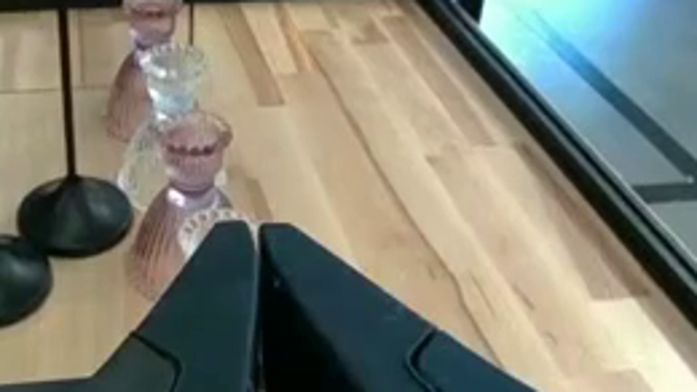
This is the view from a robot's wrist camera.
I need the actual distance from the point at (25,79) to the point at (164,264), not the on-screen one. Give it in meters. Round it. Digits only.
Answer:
0.33
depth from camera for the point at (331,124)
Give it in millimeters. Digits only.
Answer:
710
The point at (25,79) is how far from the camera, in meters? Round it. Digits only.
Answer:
0.71
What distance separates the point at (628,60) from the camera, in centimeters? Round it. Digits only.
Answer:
279
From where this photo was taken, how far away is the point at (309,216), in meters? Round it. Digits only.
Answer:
0.61
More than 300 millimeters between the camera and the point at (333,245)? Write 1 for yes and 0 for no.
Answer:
1
